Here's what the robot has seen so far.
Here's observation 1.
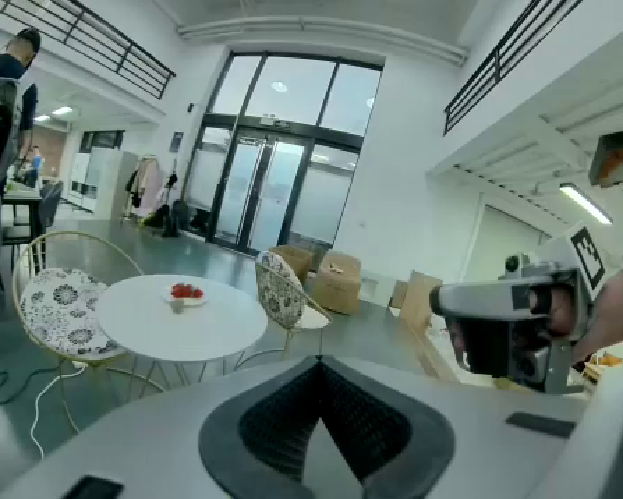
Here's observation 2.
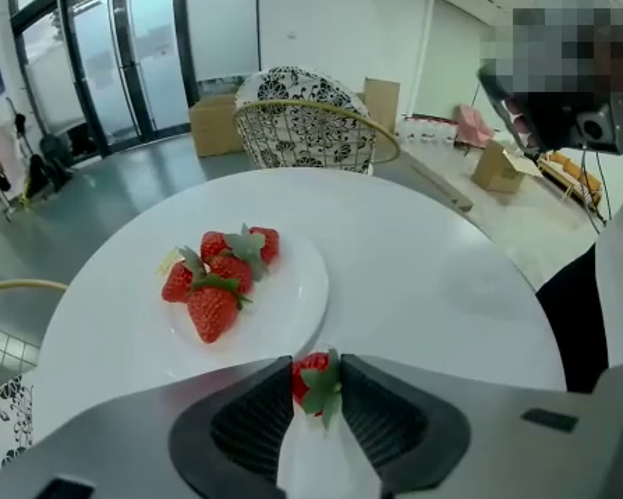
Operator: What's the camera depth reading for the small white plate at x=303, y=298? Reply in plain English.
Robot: The small white plate at x=303, y=298 has a depth from the camera of 0.15 m.
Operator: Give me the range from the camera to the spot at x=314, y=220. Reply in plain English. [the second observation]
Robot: From the lens, the spot at x=314, y=220 is about 0.23 m away.
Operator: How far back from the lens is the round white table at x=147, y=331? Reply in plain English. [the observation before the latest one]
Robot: Relative to the camera, the round white table at x=147, y=331 sits at a depth of 0.40 m.
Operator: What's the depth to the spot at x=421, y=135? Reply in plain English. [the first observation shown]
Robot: The depth at the spot at x=421, y=135 is 3.18 m.
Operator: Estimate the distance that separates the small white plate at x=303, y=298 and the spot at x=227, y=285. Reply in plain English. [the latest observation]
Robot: A string stretched from the small white plate at x=303, y=298 to the spot at x=227, y=285 would measure 0.05 m.
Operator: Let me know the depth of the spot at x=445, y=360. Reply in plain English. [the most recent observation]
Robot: In camera coordinates, the spot at x=445, y=360 has a depth of 0.12 m.
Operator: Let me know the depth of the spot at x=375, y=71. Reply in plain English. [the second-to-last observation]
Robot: Measured from the camera, the spot at x=375, y=71 is 3.44 m away.
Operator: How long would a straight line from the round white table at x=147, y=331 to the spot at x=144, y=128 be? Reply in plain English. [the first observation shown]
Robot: The real-world distance between the round white table at x=147, y=331 and the spot at x=144, y=128 is approximately 5.71 m.
